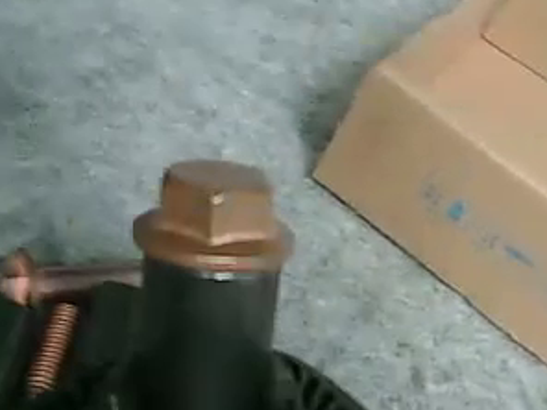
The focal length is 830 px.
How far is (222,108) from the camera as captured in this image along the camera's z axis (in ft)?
0.966

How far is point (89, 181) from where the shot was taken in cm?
25.1

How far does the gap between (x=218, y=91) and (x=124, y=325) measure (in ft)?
0.384

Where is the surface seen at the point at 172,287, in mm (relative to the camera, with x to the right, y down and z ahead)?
(-13, 10, 105)

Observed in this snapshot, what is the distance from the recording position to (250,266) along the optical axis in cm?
10.5

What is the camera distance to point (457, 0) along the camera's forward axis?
404 mm

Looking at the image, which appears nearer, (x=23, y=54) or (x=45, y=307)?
(x=45, y=307)

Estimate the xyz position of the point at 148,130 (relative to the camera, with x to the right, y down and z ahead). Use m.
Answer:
(-0.041, -0.025, 0.275)

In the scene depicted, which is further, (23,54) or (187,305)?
(23,54)

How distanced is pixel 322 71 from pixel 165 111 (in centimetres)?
7.6

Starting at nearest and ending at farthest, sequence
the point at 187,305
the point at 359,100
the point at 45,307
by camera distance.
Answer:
the point at 187,305
the point at 45,307
the point at 359,100

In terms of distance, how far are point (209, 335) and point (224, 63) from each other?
0.218 meters

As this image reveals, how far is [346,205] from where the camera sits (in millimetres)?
283

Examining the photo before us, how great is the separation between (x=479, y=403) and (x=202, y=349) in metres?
0.164

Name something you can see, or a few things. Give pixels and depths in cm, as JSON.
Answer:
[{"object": "copper bolt", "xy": [213, 217], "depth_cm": 10.4}]

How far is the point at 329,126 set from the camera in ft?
1.009

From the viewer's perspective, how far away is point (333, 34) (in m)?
0.349

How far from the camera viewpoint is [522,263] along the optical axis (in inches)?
9.91
